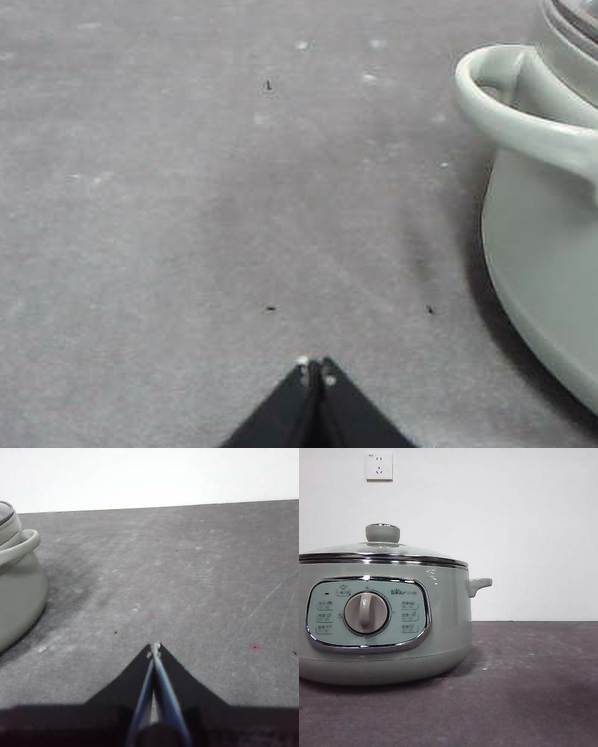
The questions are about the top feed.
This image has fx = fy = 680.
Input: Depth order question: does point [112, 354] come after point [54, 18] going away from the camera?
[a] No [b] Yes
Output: a
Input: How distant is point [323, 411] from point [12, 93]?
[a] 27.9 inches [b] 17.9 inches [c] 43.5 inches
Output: b
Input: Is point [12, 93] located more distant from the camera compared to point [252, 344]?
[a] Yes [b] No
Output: a
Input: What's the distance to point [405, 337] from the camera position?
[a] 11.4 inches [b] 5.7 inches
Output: a
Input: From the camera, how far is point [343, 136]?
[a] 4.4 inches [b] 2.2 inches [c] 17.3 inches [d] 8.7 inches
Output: c
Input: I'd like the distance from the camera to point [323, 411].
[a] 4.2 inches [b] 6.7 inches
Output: a
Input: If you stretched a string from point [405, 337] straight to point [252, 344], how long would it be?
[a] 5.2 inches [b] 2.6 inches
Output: b
